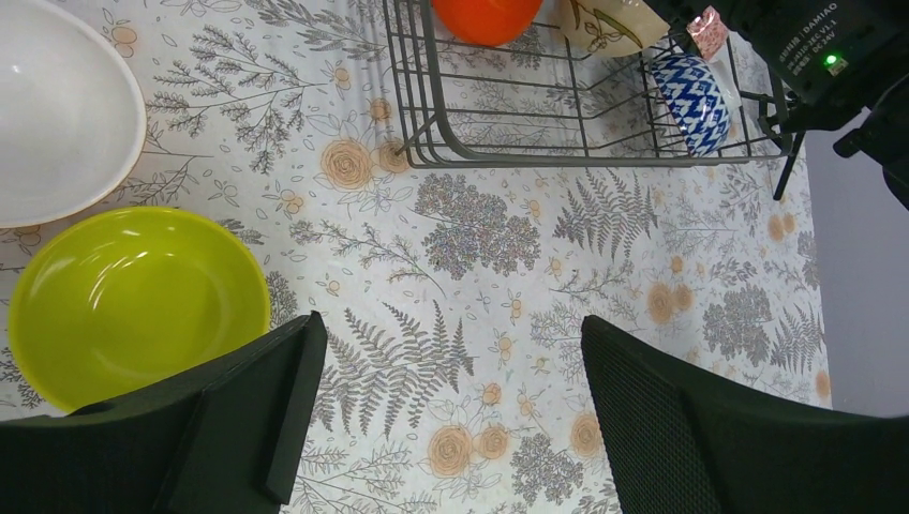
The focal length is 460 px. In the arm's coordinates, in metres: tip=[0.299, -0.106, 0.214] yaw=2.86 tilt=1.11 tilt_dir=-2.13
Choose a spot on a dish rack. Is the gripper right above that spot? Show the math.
Dish rack: pixel (528, 104)
Going straight down, the gripper lands at: (311, 328)
Offset right in the image ≈ 0.192 m
Offset up in the image ≈ 0.218 m
Image right, in the arm's axes = (cos(yaw), sin(yaw)) = (cos(2.86), sin(2.86)) = (-0.961, 0.278)
Image up, in the arm's axes = (-sin(yaw), cos(yaw)) = (-0.278, -0.961)
Move = offset right · image right + offset up · image up = 0.192 · (-0.961, 0.278) + 0.218 · (-0.278, -0.961) = (-0.245, -0.156) m
Goal = tip + move = (0.299, -0.106) + (-0.245, -0.156) = (0.054, -0.262) m
Length of the move = √((-0.245)² + (-0.156)²) = 0.290 m
Lined up (within 0.02 m)? 0.290 ≥ 0.02, so no
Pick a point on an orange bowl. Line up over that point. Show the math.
Orange bowl: pixel (483, 21)
Going straight down, the gripper lands at: (311, 328)
Offset right in the image ≈ 0.110 m
Offset up in the image ≈ 0.246 m
Image right, in the arm's axes = (cos(yaw), sin(yaw)) = (cos(2.86), sin(2.86)) = (-0.961, 0.278)
Image up, in the arm's axes = (-sin(yaw), cos(yaw)) = (-0.278, -0.961)
Move = offset right · image right + offset up · image up = 0.110 · (-0.961, 0.278) + 0.246 · (-0.278, -0.961) = (-0.174, -0.206) m
Goal = tip + move = (0.299, -0.106) + (-0.174, -0.206) = (0.125, -0.312) m
Length of the move = √((-0.174)² + (-0.206)²) = 0.270 m
Lined up before the move (within 0.02 m)? 0.270 ≥ 0.02, so no
